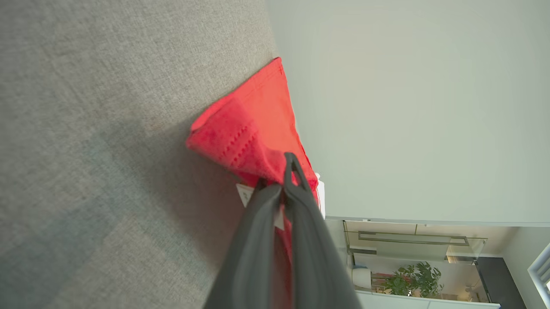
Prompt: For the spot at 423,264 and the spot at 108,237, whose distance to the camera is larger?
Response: the spot at 423,264

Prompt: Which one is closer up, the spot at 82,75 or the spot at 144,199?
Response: the spot at 82,75

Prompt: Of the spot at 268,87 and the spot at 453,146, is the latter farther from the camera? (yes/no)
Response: yes

